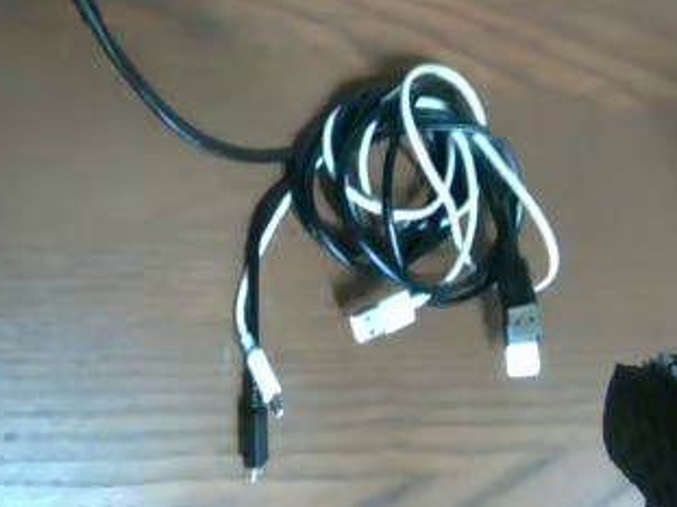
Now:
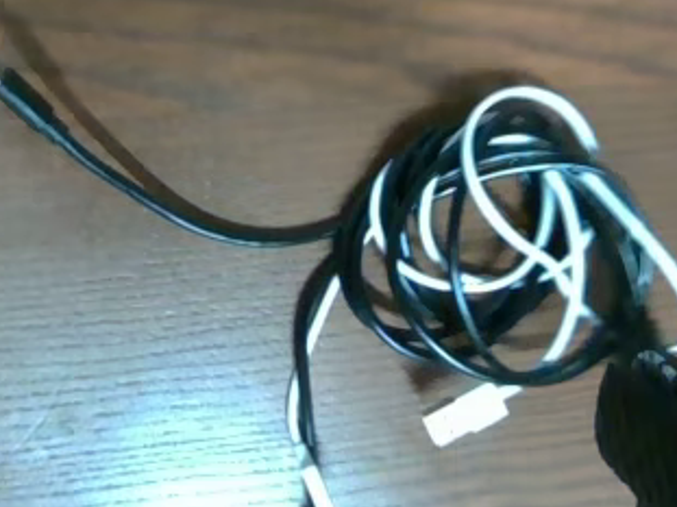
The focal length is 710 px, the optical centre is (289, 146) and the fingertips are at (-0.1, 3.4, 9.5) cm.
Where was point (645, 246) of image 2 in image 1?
[521, 200]
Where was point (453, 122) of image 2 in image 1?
[388, 85]
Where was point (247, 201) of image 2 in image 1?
[220, 120]
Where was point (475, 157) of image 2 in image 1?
[410, 109]
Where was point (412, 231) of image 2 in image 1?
[353, 164]
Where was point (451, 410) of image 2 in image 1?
[373, 313]
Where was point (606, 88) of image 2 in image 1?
[492, 87]
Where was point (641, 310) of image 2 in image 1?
[514, 249]
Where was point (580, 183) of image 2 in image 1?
[476, 145]
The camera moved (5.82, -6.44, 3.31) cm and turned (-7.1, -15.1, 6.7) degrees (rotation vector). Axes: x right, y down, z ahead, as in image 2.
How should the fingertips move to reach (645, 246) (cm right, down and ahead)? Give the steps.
In image 1: (521, 200)
Lens distortion: small
Without the rotation = (521, 200) rotated by (7.1, 15.1, -6.7) degrees = (754, 70)
Parallax in y = 70 - 246 = -176 px
Pixels from centre = 70 - 146 = -76 px
Depth = (focal length * move down - pixels from centre * move ahead) / parallax = (710 * (-6.44) - (-76) * 3.31) / (-176) = (-4572.4 - (-251.56)) / (-176) = -4320.84 / (-176) = 24.6 cm
Right of the camera = (x - centre x) * depth / focal length = (645 - 289) * 24.6 / 710 = 12.3 cm
Down from the camera = (y - centre y) * depth / focal length = (246 - 146) * 24.6 / 710 = 3.5 cm
From the fingertips = (right, down, depth) - fingertips = (12.3, 3.5, 24.6) - (-0.1, 3.4, 9.5) = (12.4, 0.1, 15.1) cm
Between the fingers? no
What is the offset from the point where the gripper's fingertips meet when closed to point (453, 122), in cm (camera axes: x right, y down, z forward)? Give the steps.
In image 1: (388, 85)
Lens distortion: small
Without the rotation = (388, 85) rotated by (7.1, 15.1, -6.7) degrees = (581, -38)
Parallax in y = -38 - 122 = -160 px
Pixels from centre = -38 - 146 = -184 px
Depth = (focal length * move down - pixels from centre * move ahead) / parallax = (710 * (-6.44) - (-184) * 3.31) / (-160) = (-4572.4 - (-609.04)) / (-160) = -3963.36 / (-160) = 24.8 cm
Right of the camera = (x - centre x) * depth / focal length = (453 - 289) * 24.8 / 710 = 5.7 cm
Down from the camera = (y - centre y) * depth / focal length = (122 - 146) * 24.8 / 710 = -0.8 cm
From the fingertips = (right, down, depth) - fingertips = (5.7, -0.8, 24.8) - (-0.1, 3.4, 9.5) = (5.8, -4.2, 15.3) cm
Between the fingers? no
